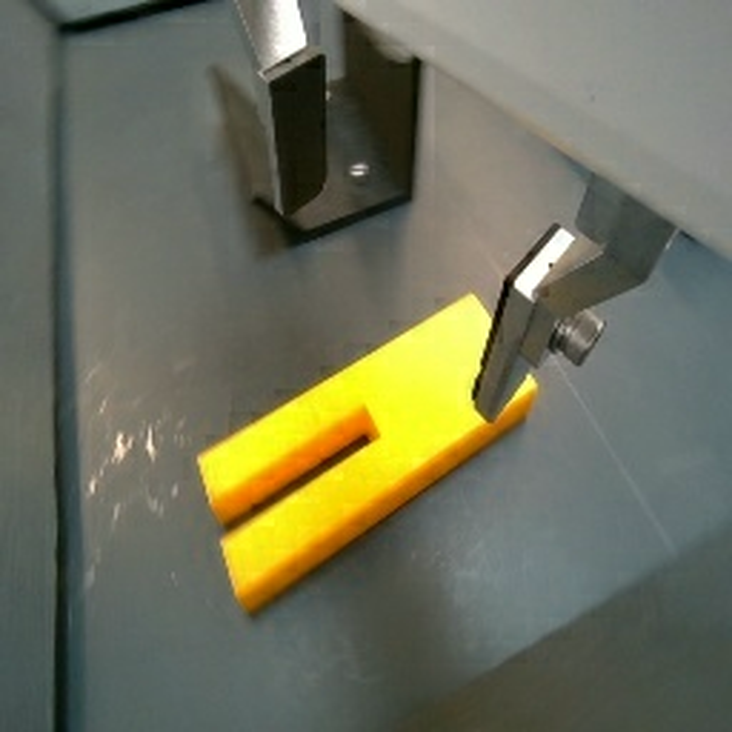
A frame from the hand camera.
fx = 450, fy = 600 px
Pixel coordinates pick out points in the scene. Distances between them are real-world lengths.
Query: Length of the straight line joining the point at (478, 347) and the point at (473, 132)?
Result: 17.2cm or so.
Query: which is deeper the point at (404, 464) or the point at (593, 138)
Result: My answer is the point at (404, 464).
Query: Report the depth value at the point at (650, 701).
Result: I'd say 13.7cm.
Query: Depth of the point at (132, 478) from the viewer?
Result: The depth is 21.5cm.
